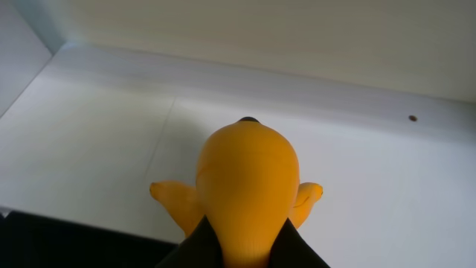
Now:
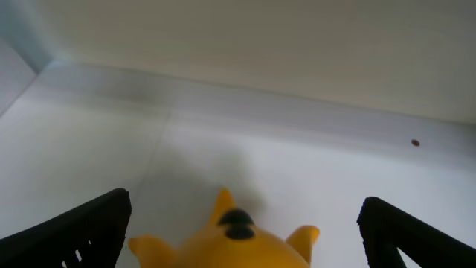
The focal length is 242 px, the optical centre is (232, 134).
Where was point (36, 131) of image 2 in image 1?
[53, 107]
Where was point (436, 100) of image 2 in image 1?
[435, 77]
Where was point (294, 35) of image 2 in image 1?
[295, 12]
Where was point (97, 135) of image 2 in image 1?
[109, 110]
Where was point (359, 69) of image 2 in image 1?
[359, 46]
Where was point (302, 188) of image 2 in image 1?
[302, 159]
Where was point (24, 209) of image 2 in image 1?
[45, 175]
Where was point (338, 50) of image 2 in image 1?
[338, 27]
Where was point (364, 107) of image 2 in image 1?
[364, 86]
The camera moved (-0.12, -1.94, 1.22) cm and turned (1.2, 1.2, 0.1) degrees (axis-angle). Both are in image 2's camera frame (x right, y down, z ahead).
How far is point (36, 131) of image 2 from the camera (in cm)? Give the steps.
In image 1: (53, 107)
Lens distortion: small
With the camera's turn undone = (53, 107) rotated by (-1.2, -1.2, -0.1) degrees = (45, 112)
Disparity in y = 112 - 131 = -19 px
Pixels from centre = 112 - 134 = -22 px
Depth = (focal length * move down - pixels from centre * move ahead) / disparity = (242 * (-1.94) - (-22) * 1.22) / (-19) = (-469.48 - (-26.84)) / (-19) = -442.64 / (-19) = 23.3 cm
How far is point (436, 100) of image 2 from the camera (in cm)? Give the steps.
In image 1: (435, 77)
Lens distortion: small
With the camera's turn undone = (435, 77) rotated by (-1.2, -1.2, -0.1) degrees = (426, 83)
Disparity in y = 83 - 100 = -17 px
Pixels from centre = 83 - 134 = -51 px
Depth = (focal length * move down - pixels from centre * move ahead) / disparity = (242 * (-1.94) - (-51) * 1.22) / (-17) = (-469.48 - (-62.22)) / (-17) = -407.26 / (-17) = 24.0 cm
